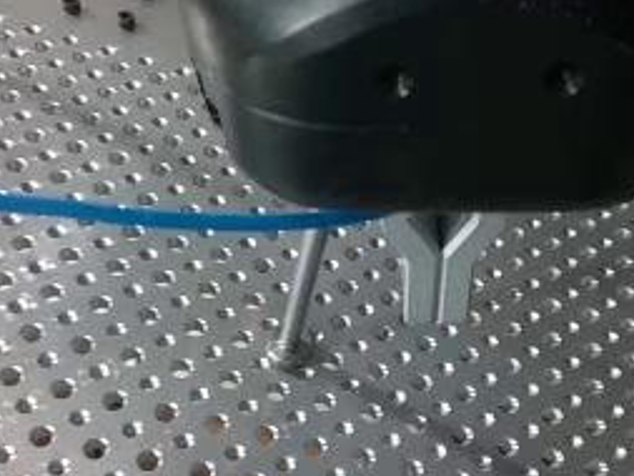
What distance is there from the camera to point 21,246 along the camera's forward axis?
34.0 cm

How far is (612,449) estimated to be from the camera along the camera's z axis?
0.32 m

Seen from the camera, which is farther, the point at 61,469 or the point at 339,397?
the point at 339,397

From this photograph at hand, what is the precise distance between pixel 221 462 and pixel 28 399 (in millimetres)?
76

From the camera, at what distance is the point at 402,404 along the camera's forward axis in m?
0.31

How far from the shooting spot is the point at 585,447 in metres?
0.31

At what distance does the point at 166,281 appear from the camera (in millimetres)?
342

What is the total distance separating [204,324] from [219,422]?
0.04 m

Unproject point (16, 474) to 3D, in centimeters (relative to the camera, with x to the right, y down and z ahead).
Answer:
(-10.6, 8.4, 27.7)

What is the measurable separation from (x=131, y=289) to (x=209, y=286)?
0.03 meters

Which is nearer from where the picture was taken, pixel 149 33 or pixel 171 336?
pixel 171 336

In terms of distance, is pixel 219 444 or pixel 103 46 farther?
pixel 103 46

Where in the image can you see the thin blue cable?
(86, 209)

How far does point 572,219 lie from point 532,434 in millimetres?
132

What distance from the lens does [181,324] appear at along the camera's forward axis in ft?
1.06

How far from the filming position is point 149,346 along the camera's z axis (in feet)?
1.03

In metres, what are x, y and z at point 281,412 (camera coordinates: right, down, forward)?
(-0.014, 0.070, 0.305)

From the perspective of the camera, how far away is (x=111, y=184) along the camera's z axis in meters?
0.36
